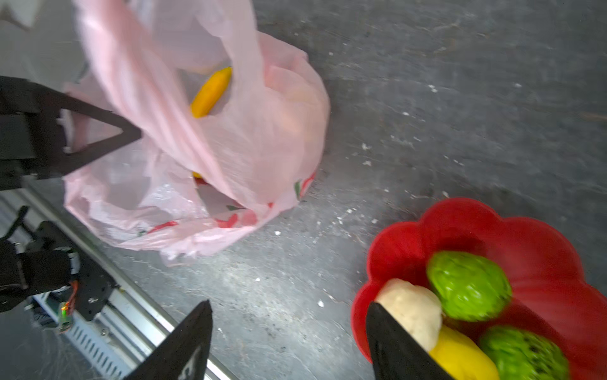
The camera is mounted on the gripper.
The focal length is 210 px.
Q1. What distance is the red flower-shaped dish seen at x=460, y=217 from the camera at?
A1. 25.9 centimetres.

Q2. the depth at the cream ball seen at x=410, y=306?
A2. 22.4 centimetres.

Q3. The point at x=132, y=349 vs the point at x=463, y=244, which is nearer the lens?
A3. The point at x=463, y=244.

